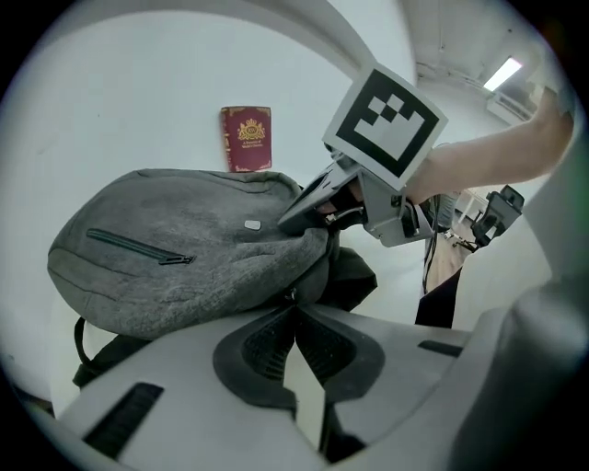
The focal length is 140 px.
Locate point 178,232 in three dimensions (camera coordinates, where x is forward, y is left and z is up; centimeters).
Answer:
(14.6, 14.6, 0.4)

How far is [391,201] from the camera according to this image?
88mm

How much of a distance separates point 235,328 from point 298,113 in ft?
2.500

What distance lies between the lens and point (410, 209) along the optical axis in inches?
4.34

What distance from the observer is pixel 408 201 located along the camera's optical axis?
0.357ft

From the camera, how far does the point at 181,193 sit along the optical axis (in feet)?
0.588

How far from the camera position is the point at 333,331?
6.5 centimetres

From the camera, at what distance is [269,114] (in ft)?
1.249

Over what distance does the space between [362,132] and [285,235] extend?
14.0cm

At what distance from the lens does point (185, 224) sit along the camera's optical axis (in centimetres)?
15.8

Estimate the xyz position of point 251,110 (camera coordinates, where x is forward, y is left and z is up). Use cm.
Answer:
(34.3, 13.3, 39.5)

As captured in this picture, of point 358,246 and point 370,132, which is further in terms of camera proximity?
point 358,246

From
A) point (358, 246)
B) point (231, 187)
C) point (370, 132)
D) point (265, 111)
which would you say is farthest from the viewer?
point (265, 111)

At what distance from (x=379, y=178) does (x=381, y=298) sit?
0.490 ft

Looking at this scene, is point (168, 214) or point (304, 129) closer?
point (168, 214)

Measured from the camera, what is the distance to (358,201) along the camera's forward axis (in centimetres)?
11.7

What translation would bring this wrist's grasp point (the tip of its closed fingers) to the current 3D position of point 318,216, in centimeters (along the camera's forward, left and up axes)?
(2.6, -1.7, 7.2)

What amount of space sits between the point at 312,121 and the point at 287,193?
625 millimetres

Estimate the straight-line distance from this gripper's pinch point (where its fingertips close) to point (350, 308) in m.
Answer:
0.064

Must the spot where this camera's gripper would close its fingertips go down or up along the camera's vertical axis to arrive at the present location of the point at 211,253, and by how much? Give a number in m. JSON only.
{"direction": "up", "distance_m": 0.032}

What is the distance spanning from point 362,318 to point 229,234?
17.1 cm

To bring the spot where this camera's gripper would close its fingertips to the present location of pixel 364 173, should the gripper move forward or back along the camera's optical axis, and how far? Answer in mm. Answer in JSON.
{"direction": "back", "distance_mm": 30}

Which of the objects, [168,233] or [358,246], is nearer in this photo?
[168,233]

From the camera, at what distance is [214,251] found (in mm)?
151

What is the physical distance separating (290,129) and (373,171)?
2.109ft

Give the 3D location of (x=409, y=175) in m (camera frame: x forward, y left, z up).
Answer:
(0.067, -0.072, 0.037)

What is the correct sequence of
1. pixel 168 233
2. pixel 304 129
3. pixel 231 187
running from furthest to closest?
pixel 304 129
pixel 231 187
pixel 168 233
